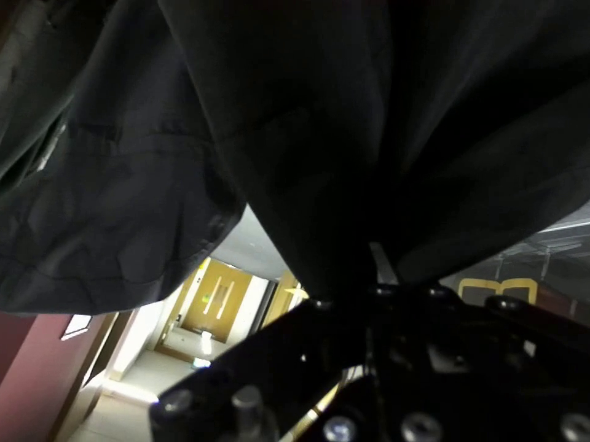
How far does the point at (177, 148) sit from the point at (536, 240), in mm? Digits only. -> 3791
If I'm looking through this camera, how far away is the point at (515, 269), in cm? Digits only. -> 385.5
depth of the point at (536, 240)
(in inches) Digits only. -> 136.5
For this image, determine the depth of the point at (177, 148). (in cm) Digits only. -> 32.5
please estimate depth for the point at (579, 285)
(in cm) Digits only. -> 386.0
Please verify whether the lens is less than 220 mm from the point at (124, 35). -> No
